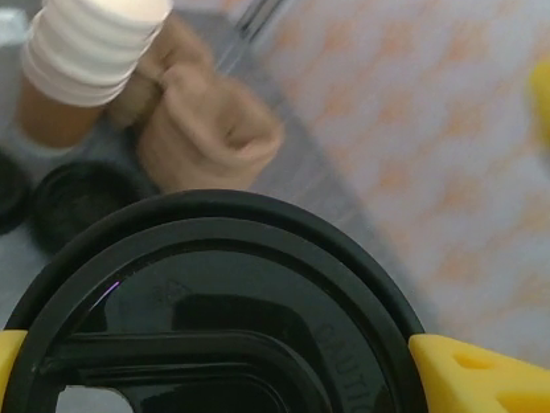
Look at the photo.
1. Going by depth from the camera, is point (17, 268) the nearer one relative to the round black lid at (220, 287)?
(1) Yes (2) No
2
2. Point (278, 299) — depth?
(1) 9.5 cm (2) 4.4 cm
1
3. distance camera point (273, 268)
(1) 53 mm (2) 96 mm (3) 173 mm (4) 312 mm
2
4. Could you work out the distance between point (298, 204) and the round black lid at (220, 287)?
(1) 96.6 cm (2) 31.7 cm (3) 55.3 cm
3
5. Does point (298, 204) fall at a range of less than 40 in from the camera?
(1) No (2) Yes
2
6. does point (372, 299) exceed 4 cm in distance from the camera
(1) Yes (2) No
1
